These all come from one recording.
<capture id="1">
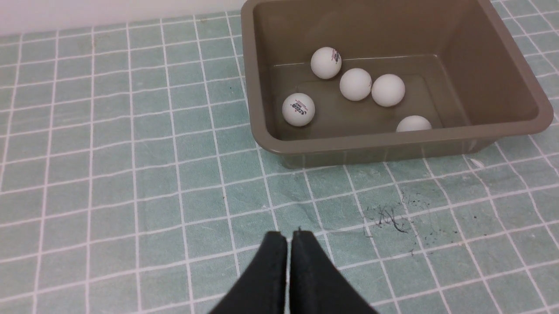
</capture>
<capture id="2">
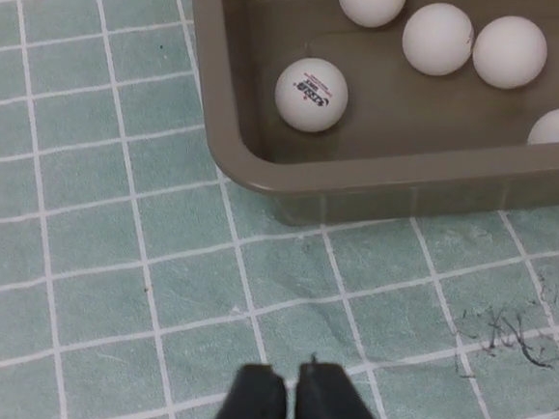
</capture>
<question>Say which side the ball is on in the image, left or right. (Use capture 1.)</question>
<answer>right</answer>
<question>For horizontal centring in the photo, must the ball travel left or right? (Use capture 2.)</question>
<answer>left</answer>
